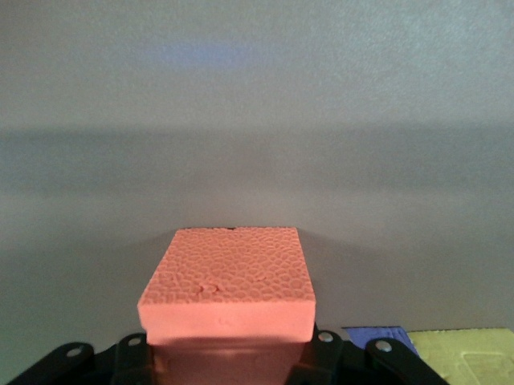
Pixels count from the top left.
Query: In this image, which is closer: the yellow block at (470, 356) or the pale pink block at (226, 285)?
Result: Of the yellow block at (470, 356) and the pale pink block at (226, 285), the one in front from the camera's view is the pale pink block.
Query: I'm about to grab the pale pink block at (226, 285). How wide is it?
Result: The width across the pale pink block at (226, 285) works out to 2.4 in.
